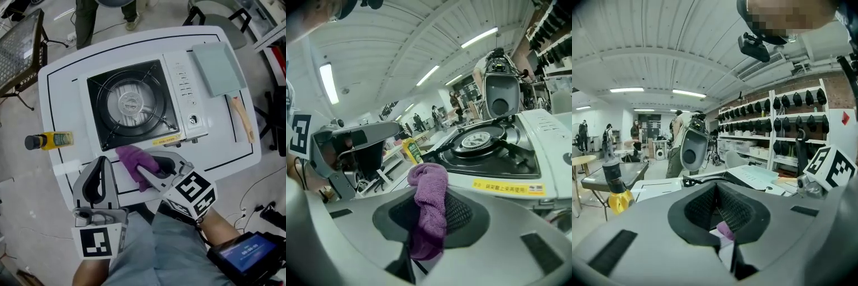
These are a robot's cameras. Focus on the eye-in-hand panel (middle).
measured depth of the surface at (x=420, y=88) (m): 4.4
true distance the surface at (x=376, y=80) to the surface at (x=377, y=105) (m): 1.5
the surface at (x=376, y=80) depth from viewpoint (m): 2.2
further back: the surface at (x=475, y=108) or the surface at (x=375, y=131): surface at (x=475, y=108)
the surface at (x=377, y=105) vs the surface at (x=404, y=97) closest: surface at (x=377, y=105)
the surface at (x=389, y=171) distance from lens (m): 3.1
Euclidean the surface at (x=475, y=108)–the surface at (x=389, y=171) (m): 4.5
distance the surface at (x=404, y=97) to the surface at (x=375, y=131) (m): 5.2
